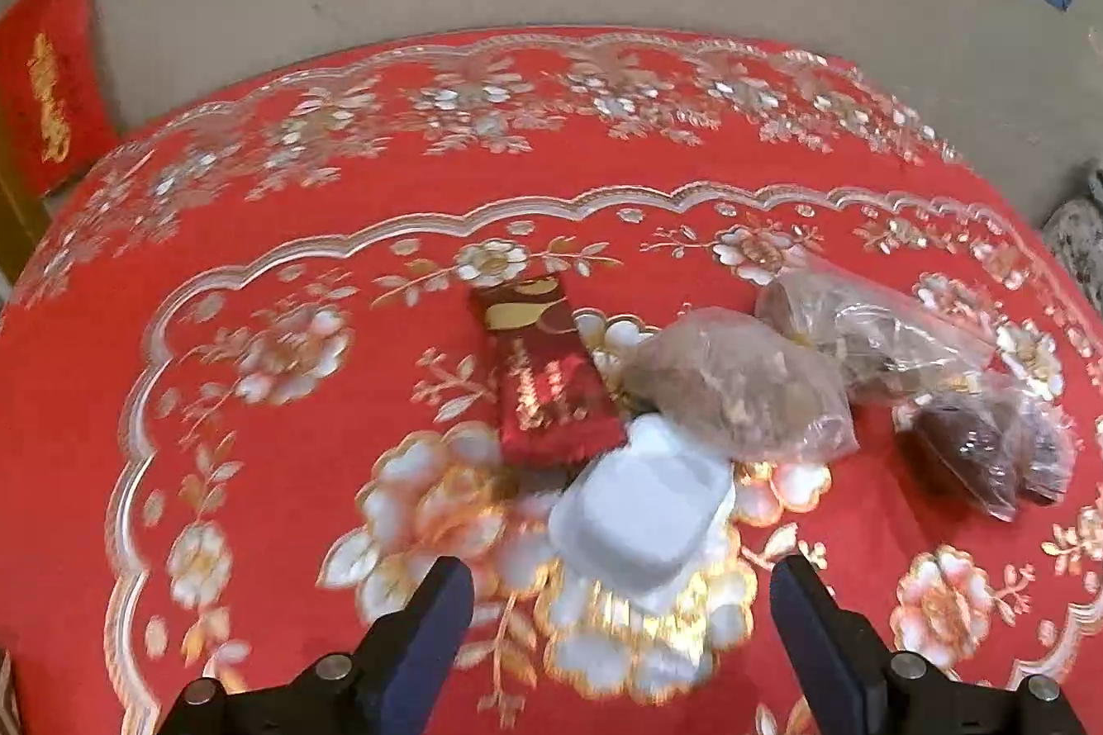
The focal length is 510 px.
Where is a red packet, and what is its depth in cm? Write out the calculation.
Position in the image: (547, 376)
Opposite edges: (494, 385), (594, 365)
Apparent span = sqrt((594 - 494)**2 + (385 - 365)**2) = 102 px
Physical span ~ 3.1 cm
Distance from the camera = focal length * physical span / apparent span = 510 * 3.1 / 102 = 15.5 cm
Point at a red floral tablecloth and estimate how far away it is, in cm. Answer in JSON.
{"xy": [274, 177], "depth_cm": 21.2}
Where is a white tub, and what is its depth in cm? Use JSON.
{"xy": [646, 516], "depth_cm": 13.2}
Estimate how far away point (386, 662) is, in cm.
7.3
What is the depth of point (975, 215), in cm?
29.8
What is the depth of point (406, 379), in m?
0.160
